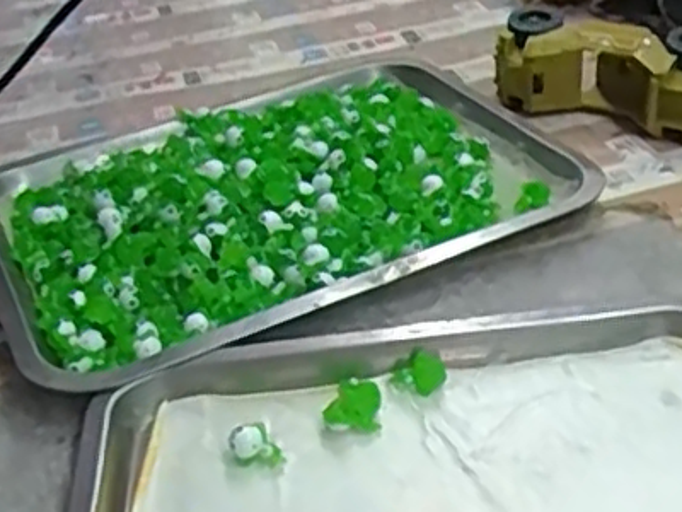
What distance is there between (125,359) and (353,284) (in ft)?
0.402

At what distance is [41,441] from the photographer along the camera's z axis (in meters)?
0.458

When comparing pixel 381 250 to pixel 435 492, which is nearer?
pixel 435 492

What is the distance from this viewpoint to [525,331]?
1.548 feet

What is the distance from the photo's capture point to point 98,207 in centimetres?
56.8

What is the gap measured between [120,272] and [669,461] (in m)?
0.305

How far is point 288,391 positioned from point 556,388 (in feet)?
0.419

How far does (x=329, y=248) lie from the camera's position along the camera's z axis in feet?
1.753

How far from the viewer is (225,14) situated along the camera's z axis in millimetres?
886

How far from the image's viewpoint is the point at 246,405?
1.525 feet

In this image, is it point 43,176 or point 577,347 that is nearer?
point 577,347

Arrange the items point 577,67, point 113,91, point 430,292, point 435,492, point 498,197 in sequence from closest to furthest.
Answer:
point 435,492, point 430,292, point 498,197, point 577,67, point 113,91

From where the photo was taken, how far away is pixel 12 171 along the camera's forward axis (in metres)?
0.646

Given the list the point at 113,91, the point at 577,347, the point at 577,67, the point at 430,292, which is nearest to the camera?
the point at 577,347

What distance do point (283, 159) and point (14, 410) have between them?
226 mm

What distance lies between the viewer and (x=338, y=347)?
18.71 inches

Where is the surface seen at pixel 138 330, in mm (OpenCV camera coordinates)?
(-102, 37, 488)

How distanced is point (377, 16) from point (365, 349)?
470mm

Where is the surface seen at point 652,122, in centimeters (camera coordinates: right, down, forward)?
(20.6, -8.9, 63.8)

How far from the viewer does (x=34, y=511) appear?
425 mm

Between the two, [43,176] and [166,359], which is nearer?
[166,359]

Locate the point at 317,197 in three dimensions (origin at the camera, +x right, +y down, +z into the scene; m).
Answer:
(-0.014, -0.036, 0.586)

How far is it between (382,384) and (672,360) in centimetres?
13.9
